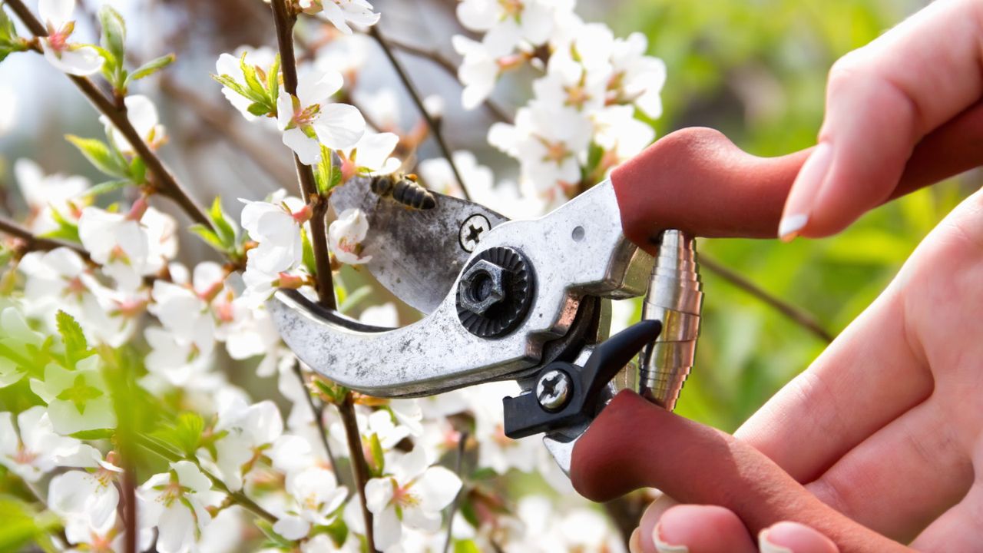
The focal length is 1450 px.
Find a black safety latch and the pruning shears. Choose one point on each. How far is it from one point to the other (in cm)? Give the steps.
Black safety latch: at (574, 385), depth ≈ 35.0 cm
Pruning shears: at (511, 307), depth ≈ 36.3 cm
Gap across the image ≈ 2.4 cm
Depth gap = 36.3 - 35.0 = 1.3 cm
Total distance = sqrt(gap across the image^2 + depth gap^2) = sqrt(2.4^2 + 1.3^2) = 2.7 cm
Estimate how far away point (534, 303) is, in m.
0.360
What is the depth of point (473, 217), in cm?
38.6
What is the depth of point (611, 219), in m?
0.349
